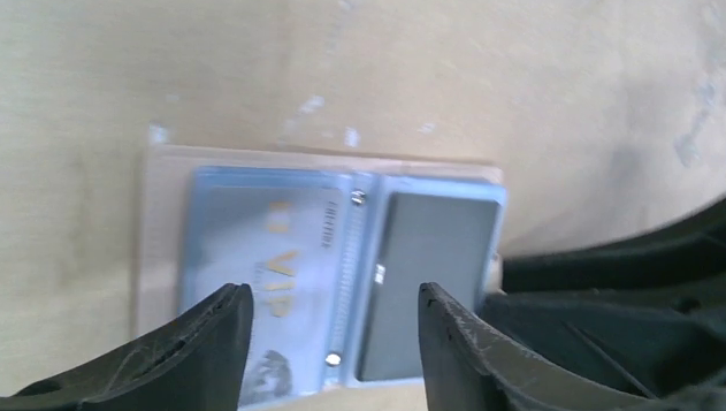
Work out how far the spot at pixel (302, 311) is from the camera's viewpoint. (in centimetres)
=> Looks like 19 cm.
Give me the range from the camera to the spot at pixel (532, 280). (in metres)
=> Depth: 0.24 m.
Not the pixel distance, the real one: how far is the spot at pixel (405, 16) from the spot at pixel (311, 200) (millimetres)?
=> roughly 79 mm
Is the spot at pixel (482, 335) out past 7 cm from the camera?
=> yes
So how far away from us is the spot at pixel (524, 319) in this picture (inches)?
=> That's 8 in.
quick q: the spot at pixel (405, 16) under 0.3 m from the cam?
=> yes
